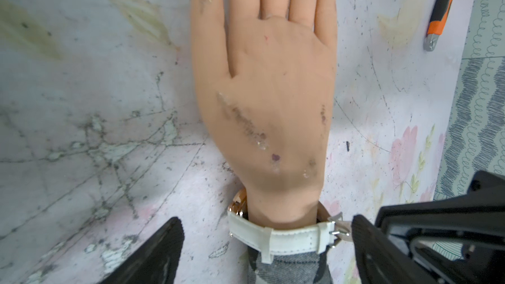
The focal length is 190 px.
The gap between the jaw tips and the watch at (311, 239) is about 1.5 inches.
